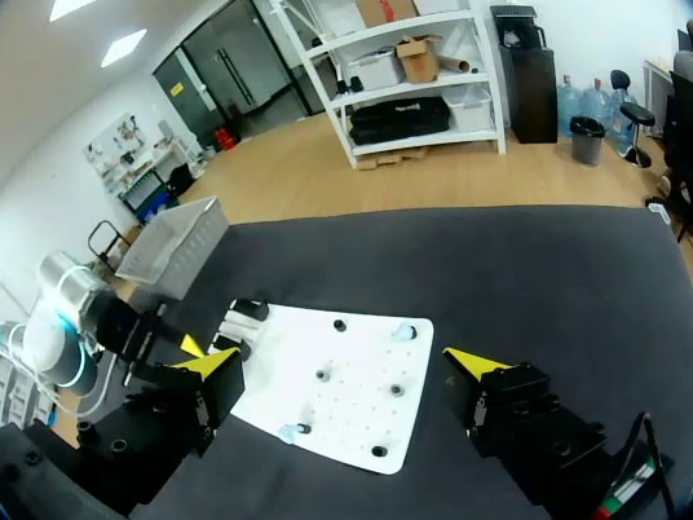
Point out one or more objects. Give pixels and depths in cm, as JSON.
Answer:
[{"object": "grey box", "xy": [177, 245], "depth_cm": 46.6}, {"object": "board", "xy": [345, 390], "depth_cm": 25.4}]

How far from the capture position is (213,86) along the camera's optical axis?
3.251 metres

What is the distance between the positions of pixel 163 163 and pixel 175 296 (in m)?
4.367

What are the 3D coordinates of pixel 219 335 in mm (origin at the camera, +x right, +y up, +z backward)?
(-172, -102, -332)

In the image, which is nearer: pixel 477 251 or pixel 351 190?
pixel 477 251

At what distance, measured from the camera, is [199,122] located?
12.374 feet

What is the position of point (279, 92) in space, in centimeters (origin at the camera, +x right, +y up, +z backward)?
(-97.5, 241.7, -334.6)

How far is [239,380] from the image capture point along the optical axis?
0.097m

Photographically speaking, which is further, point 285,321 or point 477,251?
point 285,321

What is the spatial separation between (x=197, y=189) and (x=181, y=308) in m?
3.759

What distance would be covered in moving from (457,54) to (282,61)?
256.0cm

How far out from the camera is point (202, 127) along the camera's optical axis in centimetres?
386.1

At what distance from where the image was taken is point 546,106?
126.8cm

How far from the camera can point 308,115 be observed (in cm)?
357.1

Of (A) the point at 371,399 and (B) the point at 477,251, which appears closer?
(A) the point at 371,399

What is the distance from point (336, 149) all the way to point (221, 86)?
2585 millimetres

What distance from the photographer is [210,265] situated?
517 mm

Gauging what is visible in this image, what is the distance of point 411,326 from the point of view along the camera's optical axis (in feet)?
0.881
